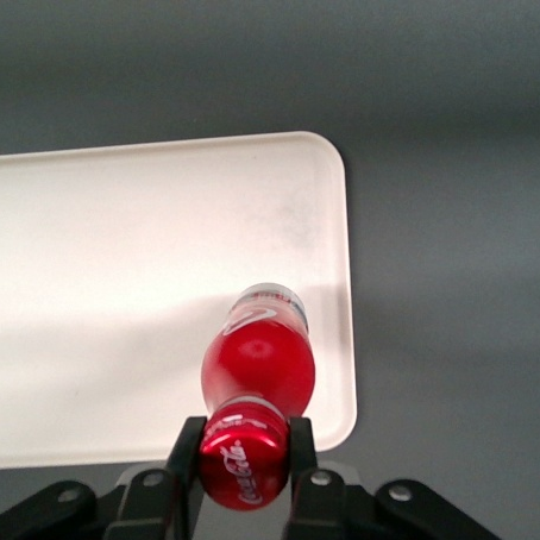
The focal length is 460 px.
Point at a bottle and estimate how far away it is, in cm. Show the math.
Location: (258, 365)
Edge pixels: (204, 395), (310, 398)
Size in pixels = √((310 − 204)² + (398 − 395)²) = 106 px
Real size ≈ 4.4 cm
Depth = focal length × real size / size in pixels = 460 × 4.4 / 106 = 19.1 cm
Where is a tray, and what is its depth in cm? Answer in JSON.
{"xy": [68, 280], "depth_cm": 38.7}
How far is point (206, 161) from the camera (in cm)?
37.3
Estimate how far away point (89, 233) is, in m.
0.38
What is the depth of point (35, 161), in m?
0.37
